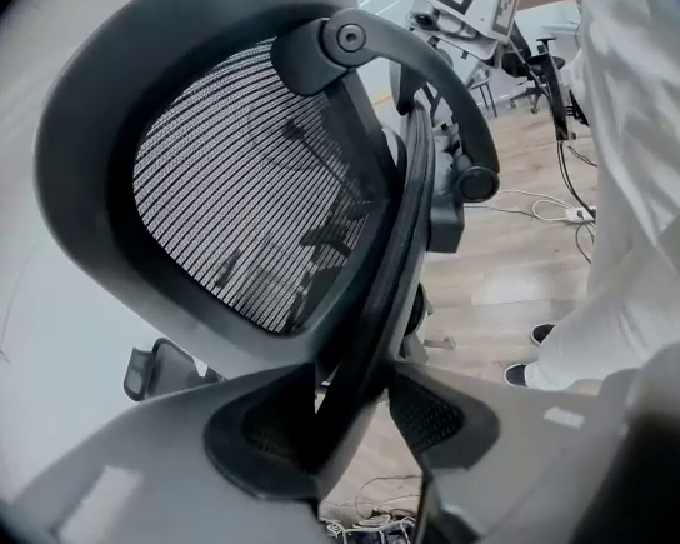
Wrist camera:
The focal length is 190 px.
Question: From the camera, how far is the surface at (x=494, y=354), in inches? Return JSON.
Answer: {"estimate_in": 23.9}

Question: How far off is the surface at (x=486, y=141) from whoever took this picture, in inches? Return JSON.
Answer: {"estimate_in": 7.0}

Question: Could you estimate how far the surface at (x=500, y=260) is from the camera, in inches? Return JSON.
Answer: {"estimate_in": 30.3}

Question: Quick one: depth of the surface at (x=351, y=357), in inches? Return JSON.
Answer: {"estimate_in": 3.9}

